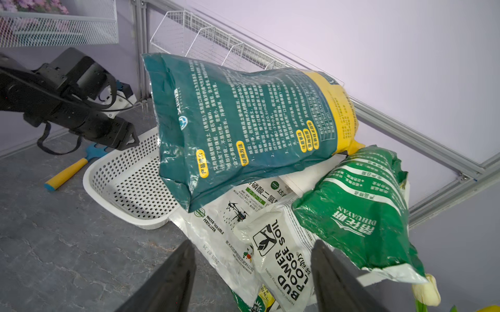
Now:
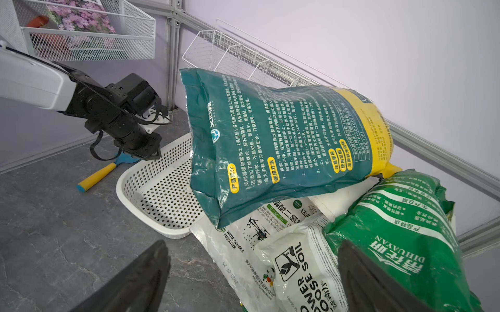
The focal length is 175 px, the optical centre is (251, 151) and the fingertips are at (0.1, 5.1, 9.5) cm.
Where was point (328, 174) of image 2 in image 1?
[296, 154]
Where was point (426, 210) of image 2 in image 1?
[380, 180]
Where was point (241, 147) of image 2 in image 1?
[209, 133]
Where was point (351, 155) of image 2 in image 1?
[317, 134]
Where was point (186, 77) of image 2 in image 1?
[149, 62]
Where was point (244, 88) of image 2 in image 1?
[212, 73]
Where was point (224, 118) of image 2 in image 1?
[192, 104]
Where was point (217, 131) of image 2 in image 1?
[185, 118]
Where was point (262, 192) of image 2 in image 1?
[232, 175]
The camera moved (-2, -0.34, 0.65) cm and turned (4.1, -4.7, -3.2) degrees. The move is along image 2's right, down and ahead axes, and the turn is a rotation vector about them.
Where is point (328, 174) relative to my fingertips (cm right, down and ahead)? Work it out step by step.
In image 1: (296, 154)
Lens distortion: small
With the camera's turn undone = (296, 154) rotated by (-4.1, 4.7, 3.2) degrees = (311, 170)
Disparity in x = 311 - 328 = -17 px
Pixels from centre = 311 - 251 = 60 px
Depth = (focal length * move right - pixels from centre * move ahead) / disparity = (175 * (-2) - 60 * 0.65) / (-17) = (-350 - 39) / (-17) = -389 / (-17) = 22.9 cm
Right of the camera ≈ 10.1 cm
Down from the camera ≈ 2.8 cm
Offset = (right, down, depth) - fingertips = (10.1, 2.8, 22.9) - (0.1, 5.1, 9.5) = (10.0, -2.3, 13.4) cm
Is that point where the fingertips would close? no
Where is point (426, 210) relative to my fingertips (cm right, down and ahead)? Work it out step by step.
In image 1: (380, 180)
Lens distortion: small
With the camera's turn undone = (380, 180) rotated by (-4.1, 4.7, 3.2) degrees = (404, 204)
Disparity in x = 404 - 426 = -22 px
Pixels from centre = 404 - 251 = 153 px
Depth = (focal length * move right - pixels from centre * move ahead) / disparity = (175 * (-2) - 153 * 0.65) / (-22) = (-350 - 99.45) / (-22) = -449.45 / (-22) = 20.4 cm
Right of the camera ≈ 20.4 cm
Down from the camera ≈ 6.5 cm
Offset = (right, down, depth) - fingertips = (20.4, 6.5, 20.4) - (0.1, 5.1, 9.5) = (20.3, 1.4, 10.9) cm
Is that point where the fingertips would close? no
